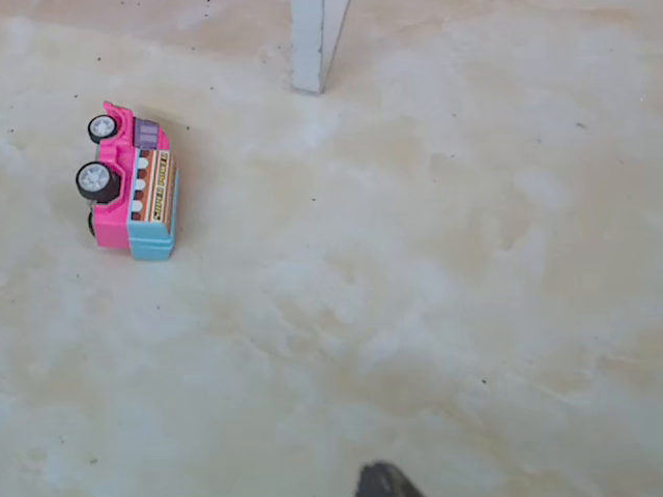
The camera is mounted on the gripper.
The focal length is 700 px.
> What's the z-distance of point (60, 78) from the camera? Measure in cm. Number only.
29.1
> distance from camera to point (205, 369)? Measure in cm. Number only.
23.5
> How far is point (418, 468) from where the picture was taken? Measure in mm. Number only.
227
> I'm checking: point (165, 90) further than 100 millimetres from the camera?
yes
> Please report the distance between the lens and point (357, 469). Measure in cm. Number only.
22.6
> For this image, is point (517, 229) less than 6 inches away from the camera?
no
